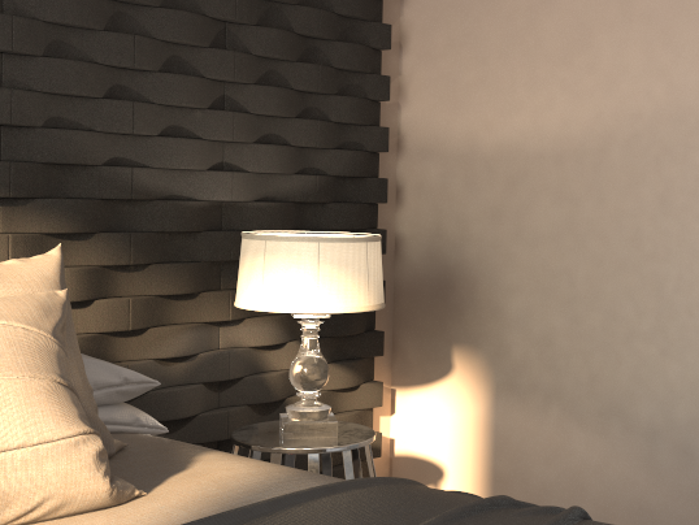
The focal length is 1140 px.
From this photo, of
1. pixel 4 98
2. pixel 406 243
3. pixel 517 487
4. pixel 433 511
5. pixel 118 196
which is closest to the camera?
pixel 433 511

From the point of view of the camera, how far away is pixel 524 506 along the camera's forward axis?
7.74 feet

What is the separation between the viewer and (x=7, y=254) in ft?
10.8

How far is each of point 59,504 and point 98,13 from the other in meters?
1.74

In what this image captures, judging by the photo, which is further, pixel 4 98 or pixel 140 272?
pixel 140 272

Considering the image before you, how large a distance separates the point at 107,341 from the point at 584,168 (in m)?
1.73

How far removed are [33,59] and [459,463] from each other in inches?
86.6

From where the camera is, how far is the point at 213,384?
12.9 ft

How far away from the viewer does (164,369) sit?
3775mm

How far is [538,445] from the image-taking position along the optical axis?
4.24m

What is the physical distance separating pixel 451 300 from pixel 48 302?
88.5 inches

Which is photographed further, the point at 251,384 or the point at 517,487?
the point at 517,487

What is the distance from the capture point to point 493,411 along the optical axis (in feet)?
14.3

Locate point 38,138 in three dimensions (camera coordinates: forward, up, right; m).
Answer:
(3.38, 0.35, -0.86)

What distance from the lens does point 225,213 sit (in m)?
3.94

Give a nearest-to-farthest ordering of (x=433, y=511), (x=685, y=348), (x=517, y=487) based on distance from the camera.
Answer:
(x=433, y=511), (x=685, y=348), (x=517, y=487)

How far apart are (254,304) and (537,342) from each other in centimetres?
123

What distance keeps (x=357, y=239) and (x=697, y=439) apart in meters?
1.37

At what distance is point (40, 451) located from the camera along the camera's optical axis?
2.16 meters

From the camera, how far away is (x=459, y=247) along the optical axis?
176 inches

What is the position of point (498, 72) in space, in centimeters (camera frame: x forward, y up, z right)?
(430, 73, 56)

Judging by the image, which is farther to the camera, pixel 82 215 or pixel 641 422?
pixel 641 422

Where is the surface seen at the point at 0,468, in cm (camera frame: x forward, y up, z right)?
(212, -36, -60)
